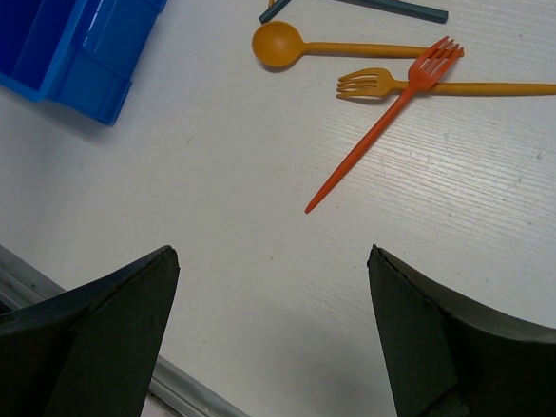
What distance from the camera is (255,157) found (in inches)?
13.47

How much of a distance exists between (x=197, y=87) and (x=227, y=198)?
4.67 inches

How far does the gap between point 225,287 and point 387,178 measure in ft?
0.56

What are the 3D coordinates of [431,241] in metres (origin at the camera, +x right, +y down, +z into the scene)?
(0.116, 0.025, 0.278)

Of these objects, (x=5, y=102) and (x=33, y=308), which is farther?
(x=5, y=102)

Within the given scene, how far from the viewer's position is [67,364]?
3.02 inches

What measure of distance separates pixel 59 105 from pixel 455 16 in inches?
16.97

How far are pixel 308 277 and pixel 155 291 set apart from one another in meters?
0.20

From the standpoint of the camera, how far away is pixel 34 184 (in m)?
0.45

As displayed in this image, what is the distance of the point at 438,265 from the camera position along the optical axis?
27.4 centimetres

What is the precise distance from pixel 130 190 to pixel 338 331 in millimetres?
253

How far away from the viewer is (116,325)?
9.8 cm

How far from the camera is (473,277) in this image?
0.27m

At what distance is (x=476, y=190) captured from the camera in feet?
0.89

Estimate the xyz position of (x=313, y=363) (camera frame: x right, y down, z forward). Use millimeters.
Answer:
(29, 127, 302)

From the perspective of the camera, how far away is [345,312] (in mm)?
296

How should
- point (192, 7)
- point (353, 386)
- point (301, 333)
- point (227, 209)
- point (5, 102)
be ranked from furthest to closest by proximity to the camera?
point (5, 102), point (192, 7), point (227, 209), point (301, 333), point (353, 386)

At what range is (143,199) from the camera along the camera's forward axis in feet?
1.26

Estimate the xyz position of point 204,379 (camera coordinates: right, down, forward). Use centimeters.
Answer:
(-6.7, 15.6, 33.8)

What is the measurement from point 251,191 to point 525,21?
0.25 m

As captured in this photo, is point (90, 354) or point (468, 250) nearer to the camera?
point (90, 354)

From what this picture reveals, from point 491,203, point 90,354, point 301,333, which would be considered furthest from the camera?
point 301,333

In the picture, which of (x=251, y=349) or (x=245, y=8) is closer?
(x=251, y=349)
